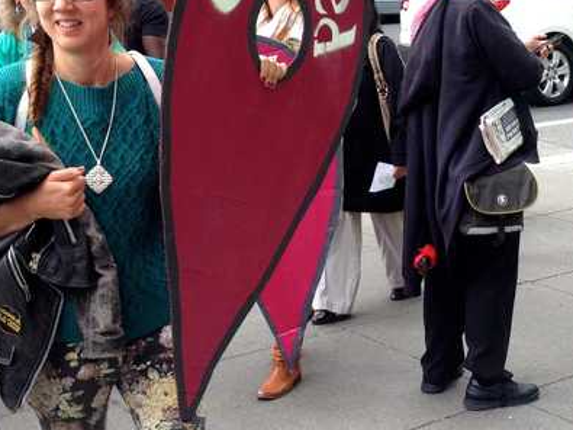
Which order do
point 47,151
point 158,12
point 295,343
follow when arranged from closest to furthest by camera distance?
point 47,151
point 295,343
point 158,12

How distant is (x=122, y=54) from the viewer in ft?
8.25

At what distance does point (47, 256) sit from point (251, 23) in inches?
26.6

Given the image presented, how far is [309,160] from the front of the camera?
7.76 ft

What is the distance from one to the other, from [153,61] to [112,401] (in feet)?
6.87

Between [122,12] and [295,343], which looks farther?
[295,343]

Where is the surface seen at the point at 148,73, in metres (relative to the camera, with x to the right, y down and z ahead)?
(-0.31, -0.32, 2.47)

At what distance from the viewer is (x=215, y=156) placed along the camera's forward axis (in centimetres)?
204

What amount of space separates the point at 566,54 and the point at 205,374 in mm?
10943

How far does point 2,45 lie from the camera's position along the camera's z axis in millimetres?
4488

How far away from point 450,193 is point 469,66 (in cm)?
46

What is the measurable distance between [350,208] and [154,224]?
98.8 inches

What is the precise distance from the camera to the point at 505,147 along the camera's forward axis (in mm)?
3812

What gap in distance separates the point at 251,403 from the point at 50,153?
223 centimetres

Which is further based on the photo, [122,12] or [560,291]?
[560,291]

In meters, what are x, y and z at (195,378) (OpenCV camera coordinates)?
(-0.17, 0.31, 2.08)

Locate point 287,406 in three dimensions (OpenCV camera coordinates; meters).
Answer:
(0.01, 0.74, 4.23)

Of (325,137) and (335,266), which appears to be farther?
(335,266)

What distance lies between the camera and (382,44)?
4.69 m

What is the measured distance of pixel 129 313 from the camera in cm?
243

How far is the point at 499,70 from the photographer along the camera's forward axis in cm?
374

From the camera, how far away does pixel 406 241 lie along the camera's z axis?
4.10 m

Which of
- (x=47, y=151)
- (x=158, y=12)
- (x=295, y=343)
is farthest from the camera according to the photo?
(x=158, y=12)
